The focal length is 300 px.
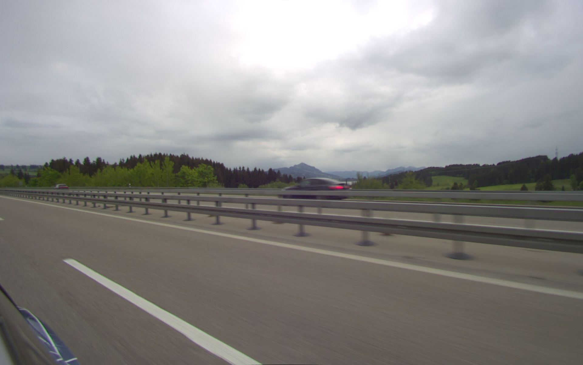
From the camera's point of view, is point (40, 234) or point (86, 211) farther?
point (86, 211)

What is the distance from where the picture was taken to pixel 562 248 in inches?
186

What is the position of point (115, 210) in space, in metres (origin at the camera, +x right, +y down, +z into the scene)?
(-10.04, 1.62, 17.72)

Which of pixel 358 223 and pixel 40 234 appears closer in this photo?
pixel 358 223

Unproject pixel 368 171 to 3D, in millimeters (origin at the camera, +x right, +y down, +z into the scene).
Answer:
(7527, -864, 27868)

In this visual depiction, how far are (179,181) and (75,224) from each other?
50791 millimetres

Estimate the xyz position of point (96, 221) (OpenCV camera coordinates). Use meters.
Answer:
(-7.79, 1.60, 12.39)

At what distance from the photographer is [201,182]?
177ft

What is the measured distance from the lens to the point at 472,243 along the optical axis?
668 cm

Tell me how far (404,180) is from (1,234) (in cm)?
2838

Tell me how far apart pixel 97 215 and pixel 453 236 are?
15877 mm

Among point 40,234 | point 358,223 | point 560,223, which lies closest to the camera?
point 358,223

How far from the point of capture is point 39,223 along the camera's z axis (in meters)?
12.0

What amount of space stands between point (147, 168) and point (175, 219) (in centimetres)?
5230

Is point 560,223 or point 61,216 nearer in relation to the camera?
point 560,223

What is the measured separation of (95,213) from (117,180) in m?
59.7

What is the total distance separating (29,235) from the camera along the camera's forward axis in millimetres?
9096

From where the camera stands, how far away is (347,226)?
7.22m

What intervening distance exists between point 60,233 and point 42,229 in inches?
58.5

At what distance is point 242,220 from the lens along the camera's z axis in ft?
37.3

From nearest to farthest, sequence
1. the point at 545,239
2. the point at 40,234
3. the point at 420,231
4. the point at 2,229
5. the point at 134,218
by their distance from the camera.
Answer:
the point at 545,239 → the point at 420,231 → the point at 40,234 → the point at 2,229 → the point at 134,218

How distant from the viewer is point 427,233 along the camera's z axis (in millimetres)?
6030

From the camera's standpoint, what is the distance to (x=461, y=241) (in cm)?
590
